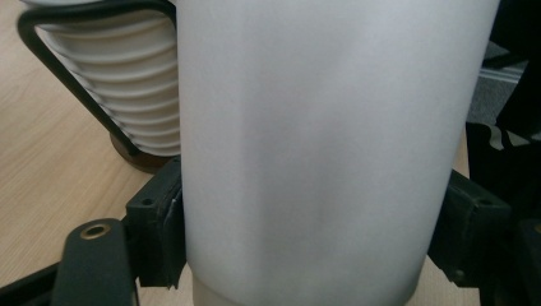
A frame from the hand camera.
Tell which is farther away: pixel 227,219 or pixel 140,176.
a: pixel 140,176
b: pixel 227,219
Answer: a
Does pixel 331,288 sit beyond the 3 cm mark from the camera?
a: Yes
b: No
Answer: a
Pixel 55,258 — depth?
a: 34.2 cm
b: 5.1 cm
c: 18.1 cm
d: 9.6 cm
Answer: c
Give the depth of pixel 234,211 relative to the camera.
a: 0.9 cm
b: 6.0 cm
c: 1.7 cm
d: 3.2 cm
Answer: b
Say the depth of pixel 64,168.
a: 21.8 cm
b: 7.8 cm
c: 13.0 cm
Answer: a
